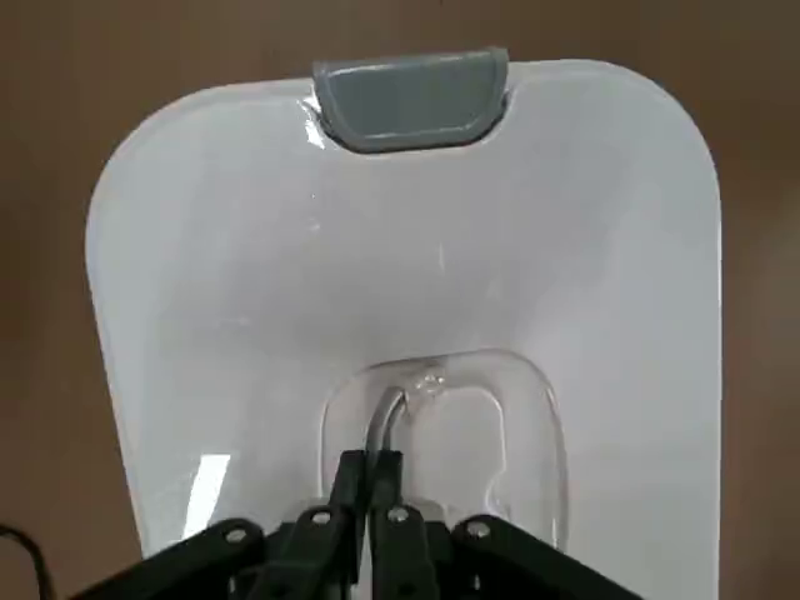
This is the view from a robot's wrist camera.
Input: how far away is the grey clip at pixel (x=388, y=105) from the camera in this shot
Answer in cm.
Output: 15.7 centimeters.
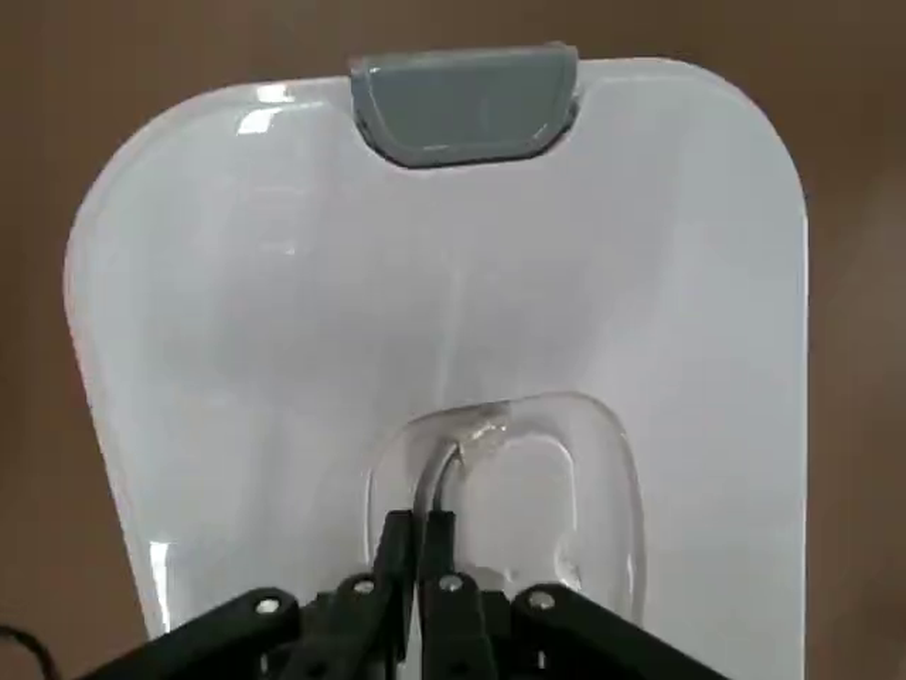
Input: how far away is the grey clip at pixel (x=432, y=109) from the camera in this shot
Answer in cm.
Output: 15.5 centimeters.
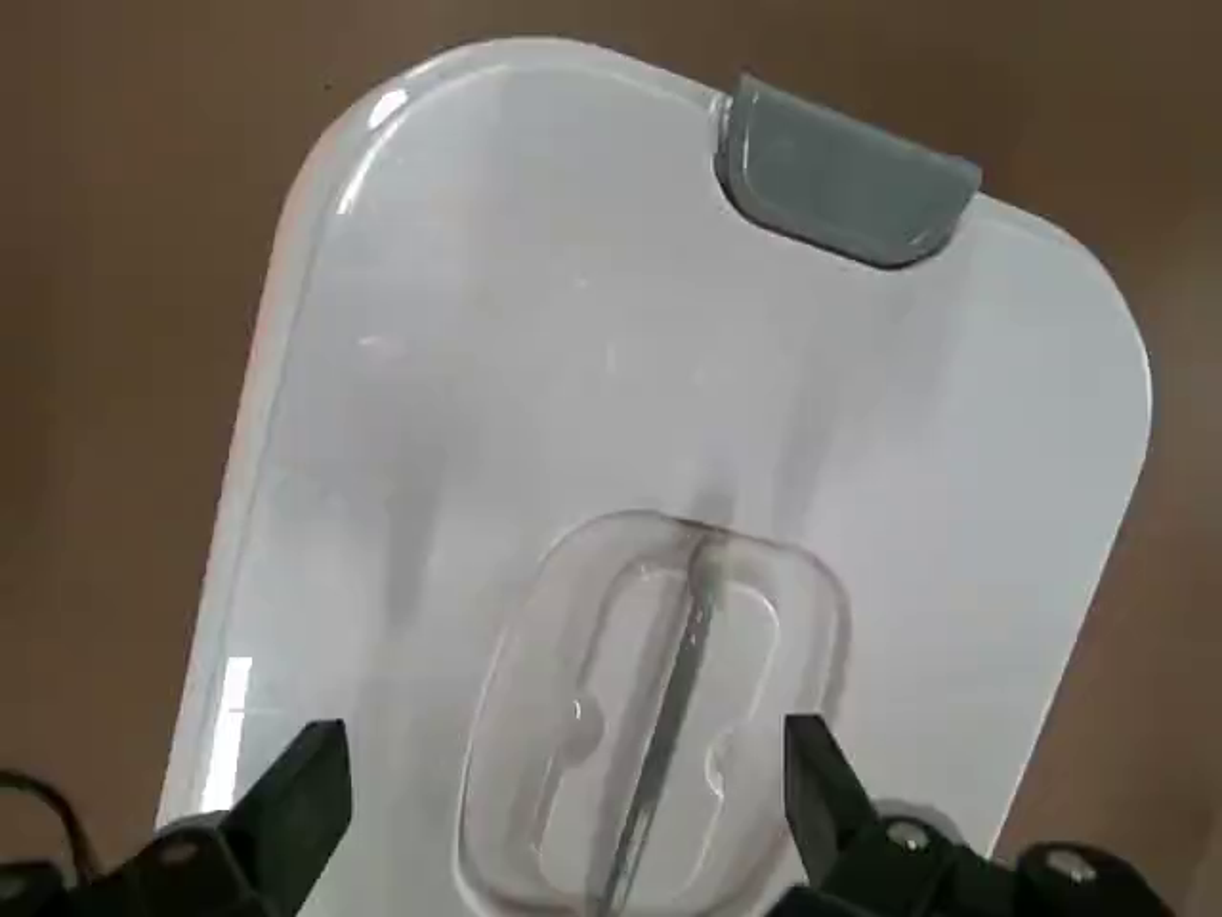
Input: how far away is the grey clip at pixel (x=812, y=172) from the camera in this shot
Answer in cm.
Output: 17.4 centimeters.
